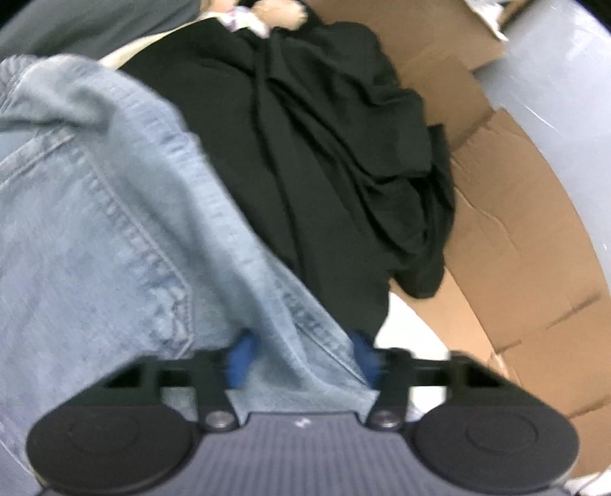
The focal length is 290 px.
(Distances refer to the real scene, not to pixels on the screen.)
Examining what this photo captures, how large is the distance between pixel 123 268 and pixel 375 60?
0.328 m

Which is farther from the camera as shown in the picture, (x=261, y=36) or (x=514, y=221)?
(x=514, y=221)

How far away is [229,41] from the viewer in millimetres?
198

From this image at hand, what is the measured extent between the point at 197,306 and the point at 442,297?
1.154 ft

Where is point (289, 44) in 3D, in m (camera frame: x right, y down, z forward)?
(-0.013, -0.223, 0.221)

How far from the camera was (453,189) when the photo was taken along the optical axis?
354 mm

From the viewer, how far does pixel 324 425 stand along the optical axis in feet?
0.205

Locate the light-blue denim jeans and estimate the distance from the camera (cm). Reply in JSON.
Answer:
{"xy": [99, 213], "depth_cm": 12.5}

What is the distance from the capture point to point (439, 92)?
11.35 inches

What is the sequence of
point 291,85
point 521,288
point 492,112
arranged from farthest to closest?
point 521,288
point 492,112
point 291,85

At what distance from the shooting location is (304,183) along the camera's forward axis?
19.3 cm

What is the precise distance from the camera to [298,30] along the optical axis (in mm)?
248

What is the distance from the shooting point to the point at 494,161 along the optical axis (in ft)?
0.975

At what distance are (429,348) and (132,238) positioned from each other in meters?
0.277

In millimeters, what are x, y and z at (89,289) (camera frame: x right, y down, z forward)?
(-113, 14, 116)

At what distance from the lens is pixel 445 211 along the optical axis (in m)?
0.335

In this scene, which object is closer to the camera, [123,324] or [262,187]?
[123,324]

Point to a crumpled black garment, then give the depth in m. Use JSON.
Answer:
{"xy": [325, 152], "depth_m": 0.216}

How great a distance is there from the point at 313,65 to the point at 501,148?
0.870 ft
